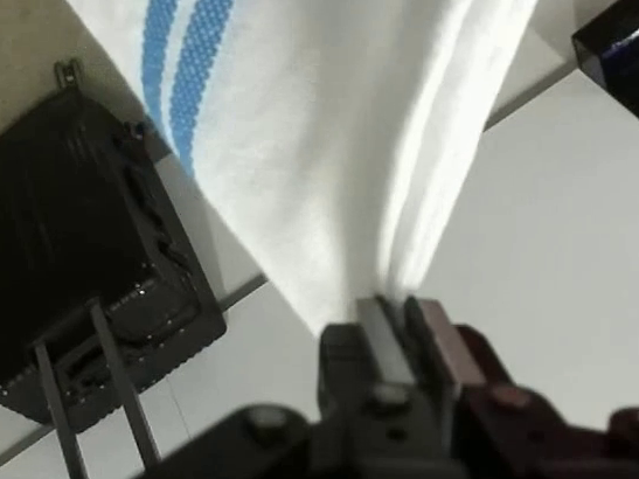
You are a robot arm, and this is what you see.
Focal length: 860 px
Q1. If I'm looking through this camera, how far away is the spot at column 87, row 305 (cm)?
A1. Roughly 152.8 centimetres.

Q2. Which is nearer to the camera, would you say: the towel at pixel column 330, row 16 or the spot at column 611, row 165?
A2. The towel at pixel column 330, row 16.

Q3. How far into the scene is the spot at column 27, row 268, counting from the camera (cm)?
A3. Roughly 165.1 centimetres.

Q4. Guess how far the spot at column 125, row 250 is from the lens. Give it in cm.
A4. Roughly 155.4 centimetres.

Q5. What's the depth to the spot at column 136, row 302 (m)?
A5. Roughly 1.509 metres.

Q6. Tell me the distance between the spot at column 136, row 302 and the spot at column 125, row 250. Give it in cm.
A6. Roughly 10.7 centimetres.

